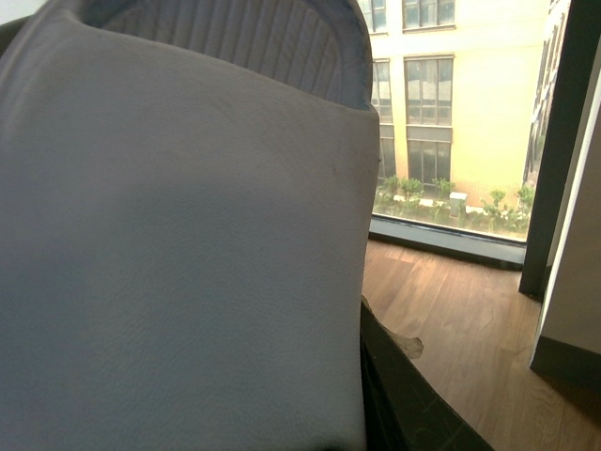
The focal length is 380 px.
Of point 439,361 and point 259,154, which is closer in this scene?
point 259,154

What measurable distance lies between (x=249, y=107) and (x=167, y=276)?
3.6 centimetres

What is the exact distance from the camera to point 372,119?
0.09 meters

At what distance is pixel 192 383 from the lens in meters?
0.06

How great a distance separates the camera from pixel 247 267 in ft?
0.22

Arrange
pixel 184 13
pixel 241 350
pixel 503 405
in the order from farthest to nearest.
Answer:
pixel 503 405 > pixel 184 13 > pixel 241 350

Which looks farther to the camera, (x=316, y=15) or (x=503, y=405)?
(x=503, y=405)

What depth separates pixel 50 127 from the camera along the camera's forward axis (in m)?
0.07

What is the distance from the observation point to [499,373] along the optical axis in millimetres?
761

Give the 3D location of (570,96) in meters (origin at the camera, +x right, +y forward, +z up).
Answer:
(0.480, 0.658, 0.239)

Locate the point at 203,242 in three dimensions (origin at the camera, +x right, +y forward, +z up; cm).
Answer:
(-1.7, 6.7, -0.2)

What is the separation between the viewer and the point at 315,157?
0.255 ft

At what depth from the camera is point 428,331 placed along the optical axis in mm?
890

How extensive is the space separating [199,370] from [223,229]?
0.02 m

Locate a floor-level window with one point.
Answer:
[441, 113]

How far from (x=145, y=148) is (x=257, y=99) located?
0.078 feet

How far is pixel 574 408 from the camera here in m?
0.68

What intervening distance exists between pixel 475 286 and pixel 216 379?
3.450 ft
